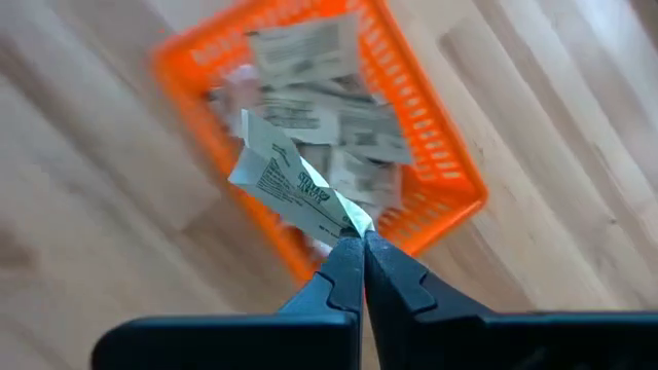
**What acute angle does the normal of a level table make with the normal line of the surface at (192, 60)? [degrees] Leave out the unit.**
75

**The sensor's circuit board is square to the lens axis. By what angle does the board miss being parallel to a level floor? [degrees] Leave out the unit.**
12

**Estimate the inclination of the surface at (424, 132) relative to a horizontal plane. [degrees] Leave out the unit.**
79

